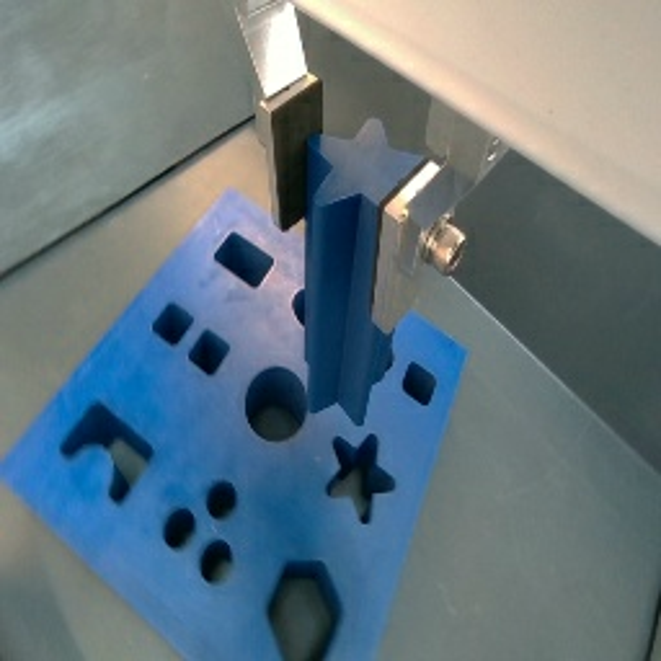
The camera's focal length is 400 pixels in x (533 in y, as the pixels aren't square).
the point at 605,525 range from camera	0.322 metres
measured depth of the point at 644,375	0.330 metres
further back: the point at 202,458 or the point at 34,393	the point at 34,393
the point at 494,515 compared to the point at 187,29, nearer	the point at 494,515
camera range to the point at 282,293	0.314 metres
the point at 494,515 to the point at 282,293 straight line	0.211 metres
the point at 644,375 to the point at 202,458 dist	0.351 metres
distance the point at 605,525 to the point at 34,393	0.456 metres
